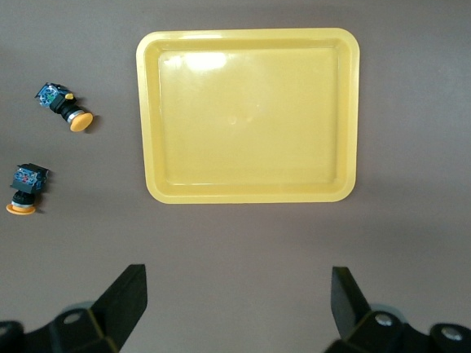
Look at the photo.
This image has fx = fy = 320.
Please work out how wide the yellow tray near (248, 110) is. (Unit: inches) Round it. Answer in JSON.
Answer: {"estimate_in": 13}
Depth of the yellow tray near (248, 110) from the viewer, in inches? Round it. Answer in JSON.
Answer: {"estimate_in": 20}
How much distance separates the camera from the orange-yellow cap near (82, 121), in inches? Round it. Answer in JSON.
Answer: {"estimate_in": 19}
